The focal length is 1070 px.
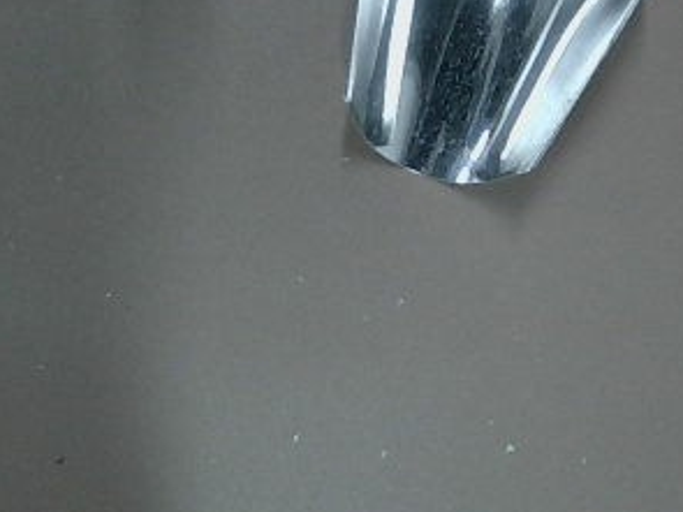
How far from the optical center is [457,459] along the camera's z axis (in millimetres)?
379

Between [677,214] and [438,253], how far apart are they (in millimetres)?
87

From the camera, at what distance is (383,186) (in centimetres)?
37.5

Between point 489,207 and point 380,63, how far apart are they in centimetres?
6.5

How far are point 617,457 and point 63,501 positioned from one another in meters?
0.195

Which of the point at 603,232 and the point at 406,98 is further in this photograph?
the point at 603,232

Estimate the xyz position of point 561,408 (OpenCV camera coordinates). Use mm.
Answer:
(79, 55, 380)

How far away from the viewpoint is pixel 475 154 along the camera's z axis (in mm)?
359

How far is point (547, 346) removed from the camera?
379 mm

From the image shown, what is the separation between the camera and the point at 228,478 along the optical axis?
37.7cm

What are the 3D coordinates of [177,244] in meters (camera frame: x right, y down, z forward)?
(-0.057, -0.004, 0.373)

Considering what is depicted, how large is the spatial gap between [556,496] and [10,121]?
0.759 ft

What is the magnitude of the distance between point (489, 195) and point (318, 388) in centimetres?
9.1

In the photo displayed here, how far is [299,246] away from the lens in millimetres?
374

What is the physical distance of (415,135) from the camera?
1.175 feet

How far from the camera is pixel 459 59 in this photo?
0.349m

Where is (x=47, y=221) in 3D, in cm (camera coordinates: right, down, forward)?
(-10.0, -1.2, 37.1)

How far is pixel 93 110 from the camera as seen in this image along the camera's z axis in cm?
37.0

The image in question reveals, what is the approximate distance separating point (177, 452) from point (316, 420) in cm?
4.9
